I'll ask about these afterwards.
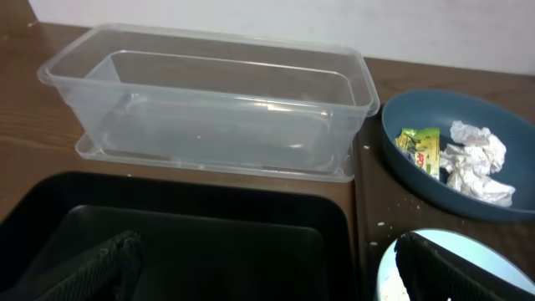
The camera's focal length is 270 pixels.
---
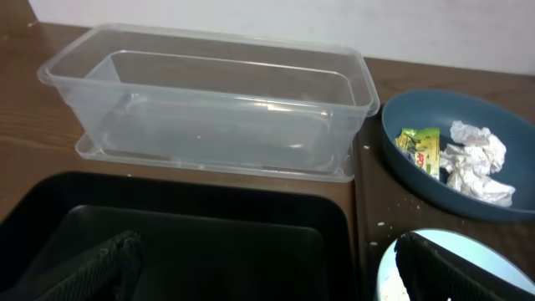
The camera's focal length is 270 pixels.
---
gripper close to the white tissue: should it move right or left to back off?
left
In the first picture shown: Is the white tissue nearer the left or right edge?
right
